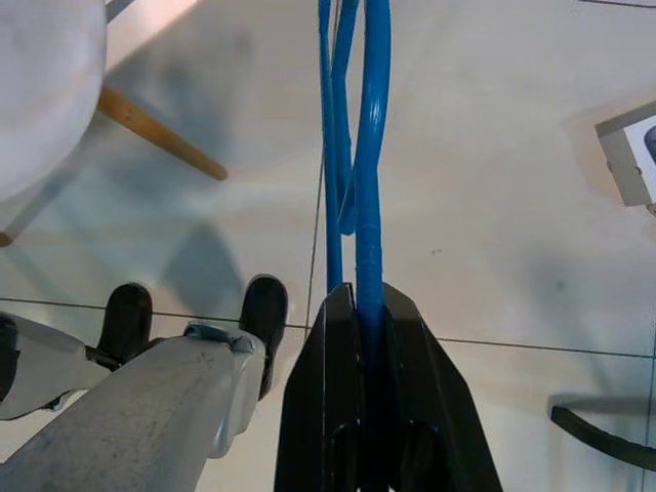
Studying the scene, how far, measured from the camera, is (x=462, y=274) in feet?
1.98

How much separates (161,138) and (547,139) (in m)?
0.54

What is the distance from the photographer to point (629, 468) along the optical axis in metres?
0.62

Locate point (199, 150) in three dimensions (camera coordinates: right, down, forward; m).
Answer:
(-0.179, -0.127, 0.578)

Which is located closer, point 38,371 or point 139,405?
point 139,405

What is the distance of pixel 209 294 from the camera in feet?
2.01

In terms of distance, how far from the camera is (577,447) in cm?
61.5

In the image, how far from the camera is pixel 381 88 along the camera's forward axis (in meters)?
0.09

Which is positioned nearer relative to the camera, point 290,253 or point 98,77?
point 98,77

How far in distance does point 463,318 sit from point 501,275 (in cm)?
8.5

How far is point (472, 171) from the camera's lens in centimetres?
60.1

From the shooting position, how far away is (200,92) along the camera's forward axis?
58.2 cm

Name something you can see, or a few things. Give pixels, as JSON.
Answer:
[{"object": "blue hanger", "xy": [369, 154]}]

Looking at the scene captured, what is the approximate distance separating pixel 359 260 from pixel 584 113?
0.67 metres

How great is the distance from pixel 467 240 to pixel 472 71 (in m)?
0.24

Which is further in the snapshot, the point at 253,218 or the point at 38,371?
the point at 253,218

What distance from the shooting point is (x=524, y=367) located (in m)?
0.61

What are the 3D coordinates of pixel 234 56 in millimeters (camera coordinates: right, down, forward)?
(-131, -258, 579)
